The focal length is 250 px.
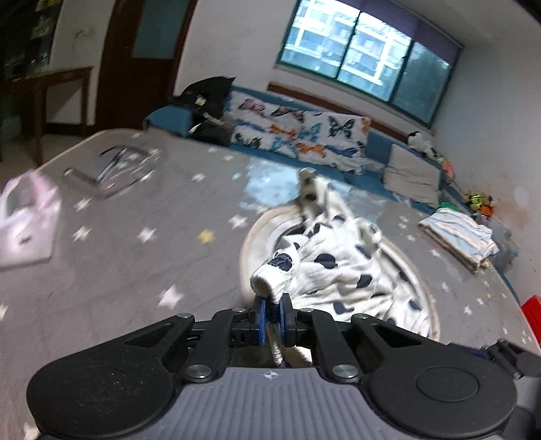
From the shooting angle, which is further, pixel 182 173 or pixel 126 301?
pixel 182 173

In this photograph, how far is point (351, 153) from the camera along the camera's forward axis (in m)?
1.86

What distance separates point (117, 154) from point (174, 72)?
1.87m

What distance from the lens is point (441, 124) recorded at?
7.434 ft

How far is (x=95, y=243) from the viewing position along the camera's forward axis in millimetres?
244

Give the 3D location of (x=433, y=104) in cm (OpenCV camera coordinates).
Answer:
(200.9, -165.1, 231.3)

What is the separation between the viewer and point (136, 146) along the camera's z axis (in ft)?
1.55

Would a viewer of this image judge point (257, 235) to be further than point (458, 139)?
No

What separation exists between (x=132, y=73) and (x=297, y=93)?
164.1cm

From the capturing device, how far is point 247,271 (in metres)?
0.29

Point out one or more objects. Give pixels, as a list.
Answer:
- clear tray (112,166)

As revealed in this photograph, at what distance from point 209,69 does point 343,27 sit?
1.58 meters

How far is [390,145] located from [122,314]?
2264 millimetres

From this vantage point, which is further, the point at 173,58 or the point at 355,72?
the point at 355,72

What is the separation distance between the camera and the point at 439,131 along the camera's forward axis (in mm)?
2312

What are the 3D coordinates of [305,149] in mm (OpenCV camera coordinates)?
(252, -655, 1780)

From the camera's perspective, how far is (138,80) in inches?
71.71

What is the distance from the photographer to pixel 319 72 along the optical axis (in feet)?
7.55
